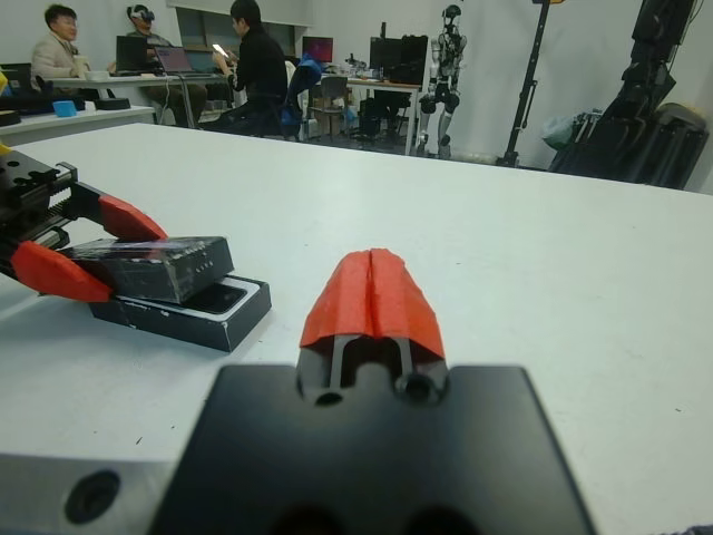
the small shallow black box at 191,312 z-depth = 19.4 centimeters
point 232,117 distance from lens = 264.4 centimeters
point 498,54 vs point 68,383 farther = point 498,54
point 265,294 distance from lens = 22.5 centimeters
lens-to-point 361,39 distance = 364.4 centimeters
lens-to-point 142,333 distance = 20.8 centimeters
